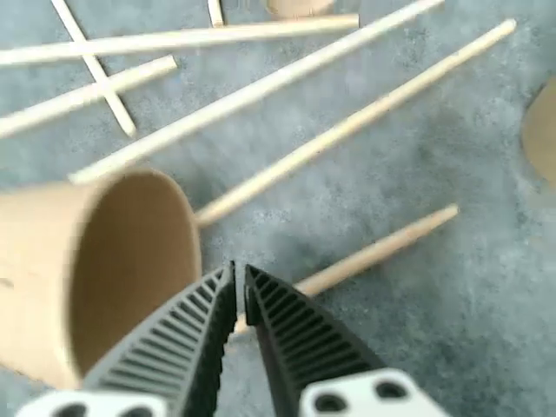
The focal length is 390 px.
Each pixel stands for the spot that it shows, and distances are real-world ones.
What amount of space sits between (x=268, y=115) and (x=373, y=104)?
0.048 m

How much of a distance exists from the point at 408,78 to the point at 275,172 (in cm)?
7.4

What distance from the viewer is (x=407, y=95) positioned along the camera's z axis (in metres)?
0.178

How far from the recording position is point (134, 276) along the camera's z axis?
16.0 centimetres

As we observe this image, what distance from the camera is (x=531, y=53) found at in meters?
0.178

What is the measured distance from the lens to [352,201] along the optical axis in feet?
0.559

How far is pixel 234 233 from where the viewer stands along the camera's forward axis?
0.565ft

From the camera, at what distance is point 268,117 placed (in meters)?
0.179

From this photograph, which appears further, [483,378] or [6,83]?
[6,83]

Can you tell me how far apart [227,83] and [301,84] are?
35mm

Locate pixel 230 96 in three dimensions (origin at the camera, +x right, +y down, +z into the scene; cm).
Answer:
(-2.2, -5.3, 18.5)

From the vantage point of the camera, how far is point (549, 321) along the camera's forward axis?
0.506 feet

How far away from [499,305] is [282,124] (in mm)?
118

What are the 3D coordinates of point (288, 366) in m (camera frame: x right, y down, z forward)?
(0.002, 0.032, 0.081)

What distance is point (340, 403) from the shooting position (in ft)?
0.227

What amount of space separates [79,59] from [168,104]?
0.054m

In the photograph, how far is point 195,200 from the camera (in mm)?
176

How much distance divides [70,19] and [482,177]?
213 millimetres

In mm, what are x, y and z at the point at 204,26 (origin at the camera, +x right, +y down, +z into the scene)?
(-36, -90, 193)
